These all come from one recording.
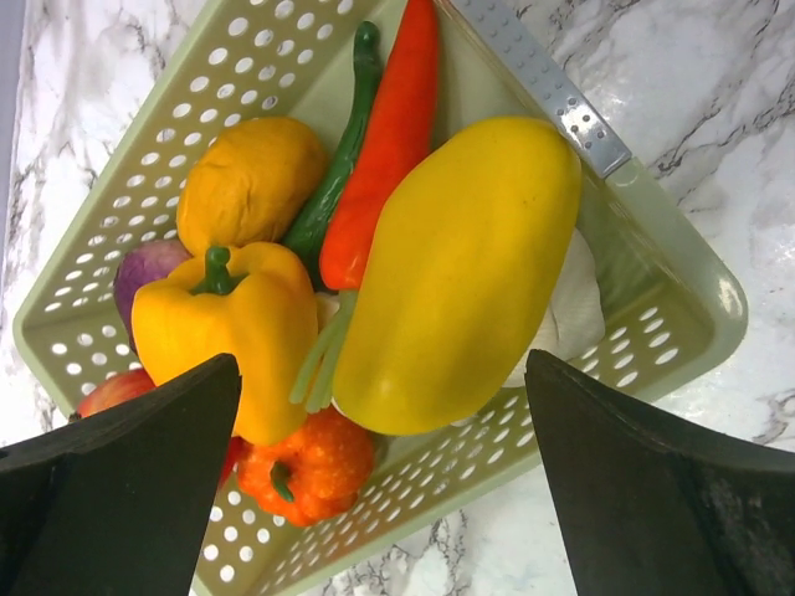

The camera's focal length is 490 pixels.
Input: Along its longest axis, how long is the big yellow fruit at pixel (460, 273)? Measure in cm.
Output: About 10.9 cm.
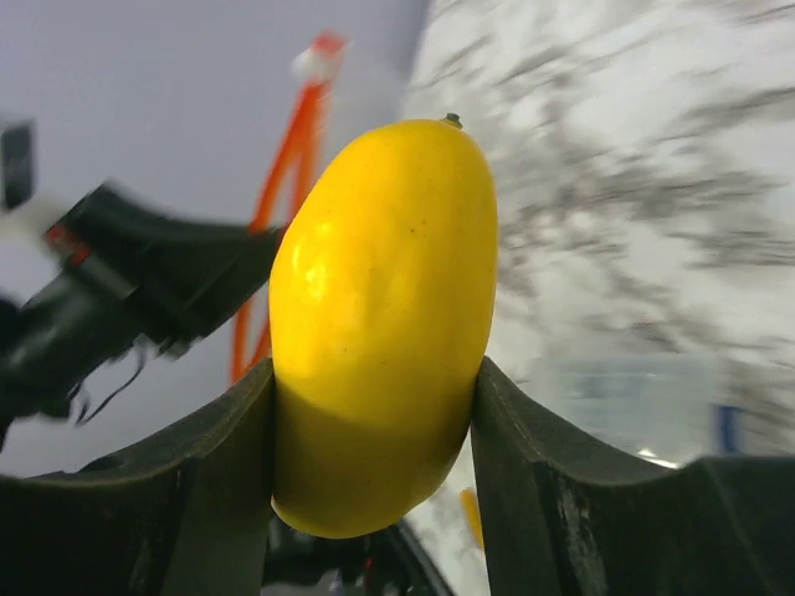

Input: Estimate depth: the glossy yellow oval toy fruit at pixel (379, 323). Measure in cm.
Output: About 10.3 cm.
